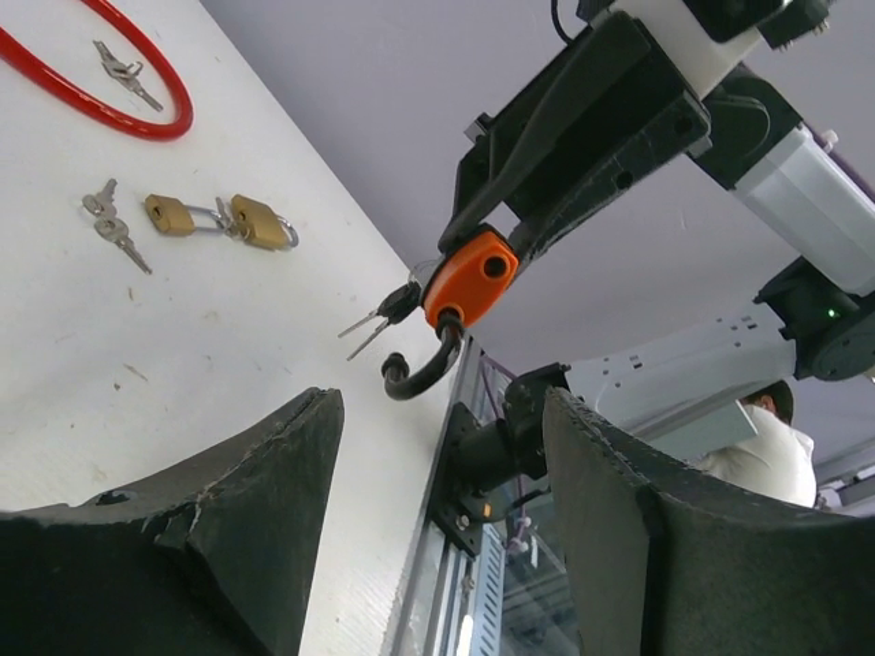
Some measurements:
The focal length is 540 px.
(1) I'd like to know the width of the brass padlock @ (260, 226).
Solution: It measures about 6.2 cm.
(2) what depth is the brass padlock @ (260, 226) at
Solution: Estimated at 47.5 cm.
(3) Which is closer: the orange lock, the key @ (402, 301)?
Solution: The orange lock is nearer.
